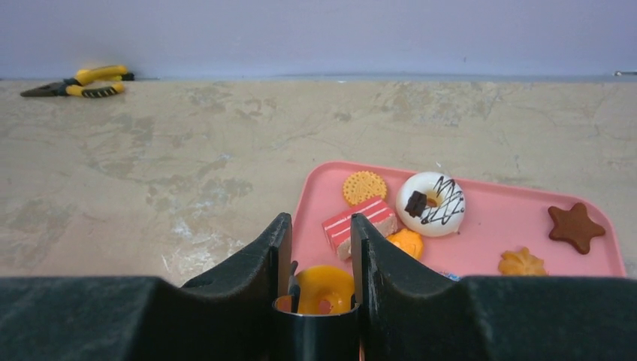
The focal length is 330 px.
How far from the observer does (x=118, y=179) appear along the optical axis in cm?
39.9

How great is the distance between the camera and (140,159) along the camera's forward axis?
414 mm

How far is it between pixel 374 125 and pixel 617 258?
278 mm

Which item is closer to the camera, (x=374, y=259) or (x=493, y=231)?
(x=374, y=259)

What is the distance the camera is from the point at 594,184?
13.76 inches

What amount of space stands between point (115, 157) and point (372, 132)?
0.33 meters

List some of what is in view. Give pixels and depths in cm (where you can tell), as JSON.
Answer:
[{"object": "pink tray", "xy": [489, 226], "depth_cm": 32.9}, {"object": "orange ring pastry", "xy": [324, 289]}, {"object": "black band", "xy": [315, 334]}]

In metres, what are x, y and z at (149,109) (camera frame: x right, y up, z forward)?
(-0.250, 0.109, 0.463)

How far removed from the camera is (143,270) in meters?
0.33

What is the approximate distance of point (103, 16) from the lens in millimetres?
453

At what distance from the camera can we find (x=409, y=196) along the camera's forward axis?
0.32m

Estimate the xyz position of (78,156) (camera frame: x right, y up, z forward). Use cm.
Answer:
(-32.4, 3.9, 42.5)

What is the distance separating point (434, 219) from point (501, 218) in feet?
0.27

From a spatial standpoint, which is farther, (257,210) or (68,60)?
(68,60)

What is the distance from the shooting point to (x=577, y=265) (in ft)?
0.99

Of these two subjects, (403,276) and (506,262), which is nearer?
(403,276)

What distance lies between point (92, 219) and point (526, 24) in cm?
58.2

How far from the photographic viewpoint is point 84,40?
486 millimetres
